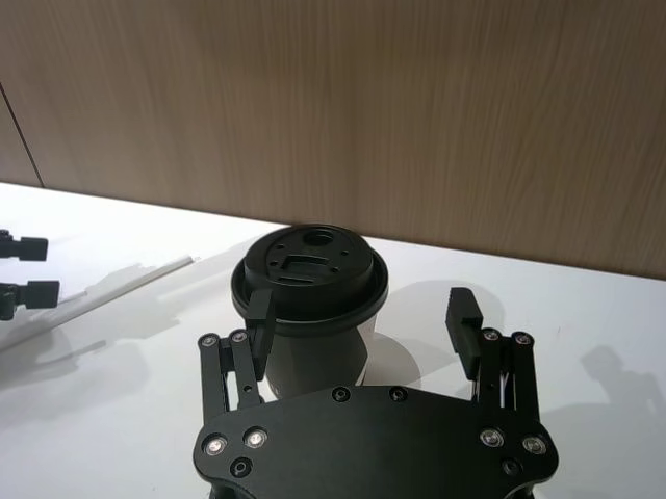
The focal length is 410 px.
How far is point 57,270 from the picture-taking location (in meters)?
0.429

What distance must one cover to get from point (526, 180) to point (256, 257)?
271 millimetres

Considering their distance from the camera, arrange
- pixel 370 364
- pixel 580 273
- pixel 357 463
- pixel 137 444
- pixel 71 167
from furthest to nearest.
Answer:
pixel 71 167
pixel 580 273
pixel 370 364
pixel 137 444
pixel 357 463

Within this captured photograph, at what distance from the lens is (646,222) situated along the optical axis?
359 mm

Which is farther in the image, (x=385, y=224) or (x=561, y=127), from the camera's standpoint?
(x=385, y=224)

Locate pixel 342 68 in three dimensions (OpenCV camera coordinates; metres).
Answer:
(0.007, -0.170, 0.382)

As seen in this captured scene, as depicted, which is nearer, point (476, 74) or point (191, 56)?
point (476, 74)

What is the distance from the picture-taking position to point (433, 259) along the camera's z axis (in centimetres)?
43.0

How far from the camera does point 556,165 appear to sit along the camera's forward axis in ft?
1.188

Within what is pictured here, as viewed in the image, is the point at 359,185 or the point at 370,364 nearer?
the point at 370,364

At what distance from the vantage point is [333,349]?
223mm

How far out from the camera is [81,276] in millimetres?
425

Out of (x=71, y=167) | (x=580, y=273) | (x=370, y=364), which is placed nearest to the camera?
(x=370, y=364)

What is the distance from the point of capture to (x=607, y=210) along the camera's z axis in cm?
36.4

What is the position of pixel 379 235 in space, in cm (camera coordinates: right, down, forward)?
(4.9, -1.5, 45.4)

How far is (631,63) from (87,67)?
54.7 centimetres

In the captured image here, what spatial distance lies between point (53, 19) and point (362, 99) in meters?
0.368

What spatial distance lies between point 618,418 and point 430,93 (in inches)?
11.55

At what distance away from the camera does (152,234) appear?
489 millimetres

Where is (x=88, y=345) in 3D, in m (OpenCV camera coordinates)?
(-0.209, 0.082, 0.345)

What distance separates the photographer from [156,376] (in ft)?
1.062

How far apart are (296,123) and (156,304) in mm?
227

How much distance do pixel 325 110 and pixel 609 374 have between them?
0.335m
